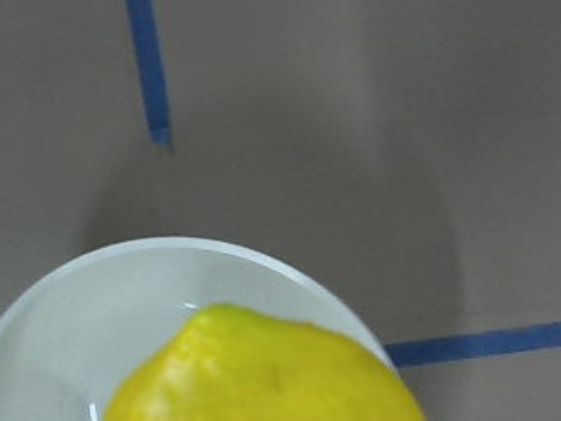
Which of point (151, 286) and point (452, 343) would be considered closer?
point (151, 286)

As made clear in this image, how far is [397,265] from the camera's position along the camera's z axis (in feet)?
1.05

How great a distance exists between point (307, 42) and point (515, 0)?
0.250 ft

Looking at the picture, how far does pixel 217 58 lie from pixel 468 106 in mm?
96

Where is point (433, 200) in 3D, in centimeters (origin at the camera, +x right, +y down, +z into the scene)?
(5.8, -0.4, 31.6)

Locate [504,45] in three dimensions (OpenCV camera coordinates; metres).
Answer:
(0.082, -0.060, 0.310)

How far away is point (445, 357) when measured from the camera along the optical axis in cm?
32.3

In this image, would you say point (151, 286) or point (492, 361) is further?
point (492, 361)

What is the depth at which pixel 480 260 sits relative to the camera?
318mm

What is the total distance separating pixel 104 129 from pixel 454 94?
0.442 ft

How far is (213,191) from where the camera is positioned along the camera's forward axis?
0.32 metres

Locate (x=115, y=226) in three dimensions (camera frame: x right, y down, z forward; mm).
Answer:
(-67, 6, 321)

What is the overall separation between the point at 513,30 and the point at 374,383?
0.671ft

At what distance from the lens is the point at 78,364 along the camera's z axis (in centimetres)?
30.9

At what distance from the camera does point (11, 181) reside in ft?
1.05

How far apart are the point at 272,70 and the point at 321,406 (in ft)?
0.65

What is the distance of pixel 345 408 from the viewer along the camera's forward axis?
135 millimetres

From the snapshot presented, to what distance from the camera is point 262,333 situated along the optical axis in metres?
0.14

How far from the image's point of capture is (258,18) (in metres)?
0.31

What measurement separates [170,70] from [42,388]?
0.432 feet
